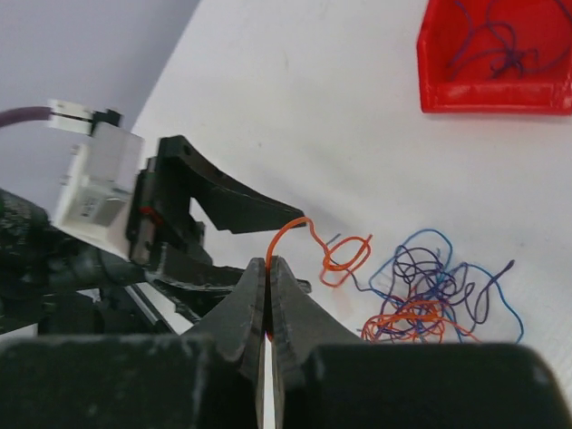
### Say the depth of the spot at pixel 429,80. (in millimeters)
That's 357 millimeters.

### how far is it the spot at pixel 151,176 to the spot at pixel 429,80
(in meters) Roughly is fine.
Estimated: 0.26 meters.

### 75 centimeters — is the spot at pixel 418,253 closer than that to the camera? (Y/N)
Y

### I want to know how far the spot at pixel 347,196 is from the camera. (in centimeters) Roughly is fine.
Around 43 centimeters.

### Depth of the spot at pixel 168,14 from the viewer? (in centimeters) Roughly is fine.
About 69 centimeters.

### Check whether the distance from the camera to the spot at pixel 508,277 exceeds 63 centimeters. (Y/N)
N

